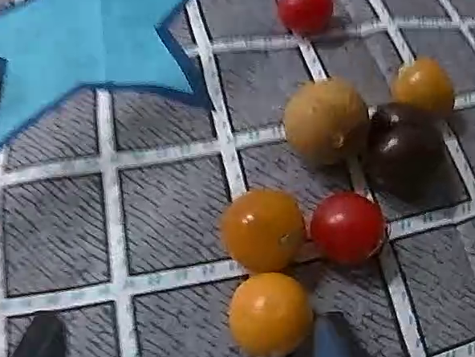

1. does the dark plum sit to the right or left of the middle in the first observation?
right
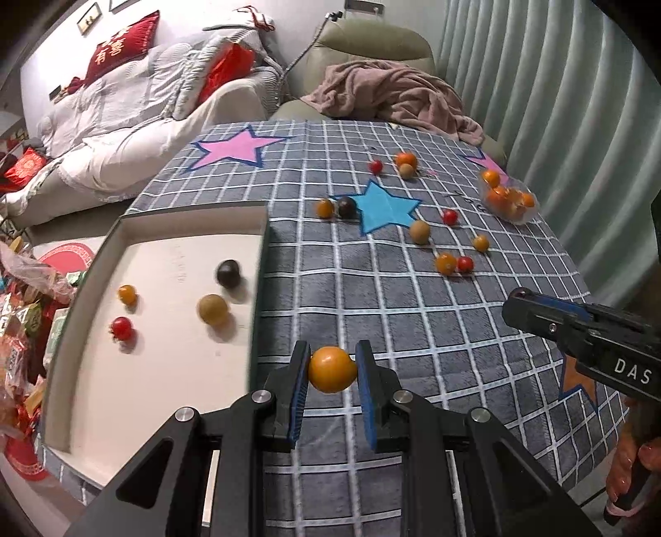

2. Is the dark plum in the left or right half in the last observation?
left
